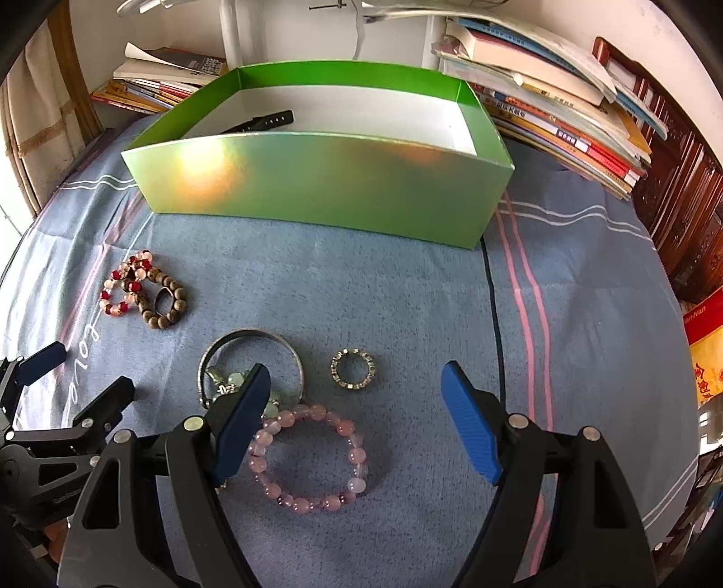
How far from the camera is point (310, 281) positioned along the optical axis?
0.548 feet

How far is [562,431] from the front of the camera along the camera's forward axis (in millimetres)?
118

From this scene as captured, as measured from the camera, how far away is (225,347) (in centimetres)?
14.3

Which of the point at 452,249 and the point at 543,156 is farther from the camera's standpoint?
the point at 543,156

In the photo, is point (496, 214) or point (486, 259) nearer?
point (486, 259)

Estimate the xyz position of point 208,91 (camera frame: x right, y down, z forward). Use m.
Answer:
(-0.160, -0.217, 0.206)

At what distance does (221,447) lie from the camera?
64 mm

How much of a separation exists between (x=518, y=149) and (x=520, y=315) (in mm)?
224

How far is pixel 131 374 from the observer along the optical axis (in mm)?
128

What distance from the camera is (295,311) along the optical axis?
0.157 metres

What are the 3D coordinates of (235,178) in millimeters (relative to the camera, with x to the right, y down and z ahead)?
(-79, -75, 157)

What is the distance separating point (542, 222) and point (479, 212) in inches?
4.20

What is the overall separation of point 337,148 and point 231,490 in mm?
184

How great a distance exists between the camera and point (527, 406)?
0.128m

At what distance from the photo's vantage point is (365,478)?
0.111 m

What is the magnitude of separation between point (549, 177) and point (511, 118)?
3.44 inches

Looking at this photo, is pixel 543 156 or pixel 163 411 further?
pixel 543 156
